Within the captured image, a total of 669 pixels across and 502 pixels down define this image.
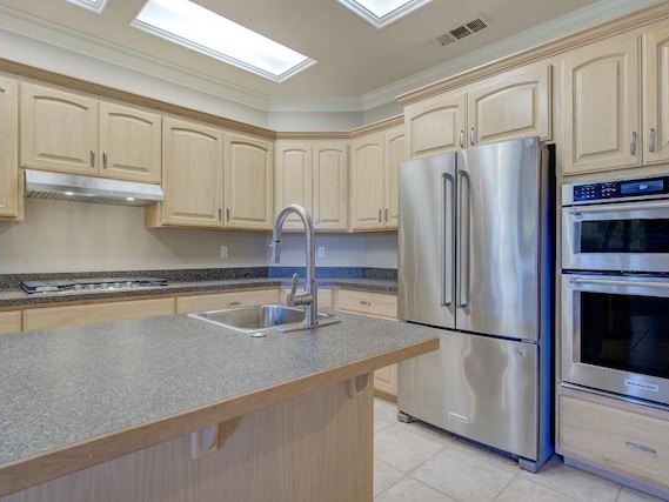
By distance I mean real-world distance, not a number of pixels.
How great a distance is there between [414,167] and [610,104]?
1.06 meters

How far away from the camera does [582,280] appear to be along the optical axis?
1922 mm

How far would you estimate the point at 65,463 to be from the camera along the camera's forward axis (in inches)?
22.2

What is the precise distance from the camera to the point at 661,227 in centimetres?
172

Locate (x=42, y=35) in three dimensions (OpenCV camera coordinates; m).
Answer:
(-2.00, -1.48, 2.80)

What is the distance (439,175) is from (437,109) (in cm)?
51

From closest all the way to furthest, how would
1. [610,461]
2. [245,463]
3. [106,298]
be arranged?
[245,463]
[610,461]
[106,298]

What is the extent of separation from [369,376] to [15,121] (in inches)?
103

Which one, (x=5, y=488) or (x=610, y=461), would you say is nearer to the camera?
(x=5, y=488)

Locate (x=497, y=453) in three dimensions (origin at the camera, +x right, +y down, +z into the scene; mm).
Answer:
(922, 1138, 2205)

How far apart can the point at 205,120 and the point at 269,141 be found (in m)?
0.62

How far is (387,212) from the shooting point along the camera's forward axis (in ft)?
10.9

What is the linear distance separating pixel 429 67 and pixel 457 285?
6.58ft

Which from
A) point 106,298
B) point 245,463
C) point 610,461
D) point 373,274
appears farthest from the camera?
point 373,274

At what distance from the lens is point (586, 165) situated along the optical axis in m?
1.95

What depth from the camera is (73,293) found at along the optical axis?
2.48 metres

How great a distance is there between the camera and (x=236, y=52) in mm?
3270

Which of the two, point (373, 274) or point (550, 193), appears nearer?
point (550, 193)

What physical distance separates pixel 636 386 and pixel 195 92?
12.4 ft

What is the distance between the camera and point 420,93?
2.69m

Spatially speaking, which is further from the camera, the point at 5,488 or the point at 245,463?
the point at 245,463

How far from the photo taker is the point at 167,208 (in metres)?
3.11

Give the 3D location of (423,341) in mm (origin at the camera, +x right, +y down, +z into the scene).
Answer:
(266, 268, 1168)
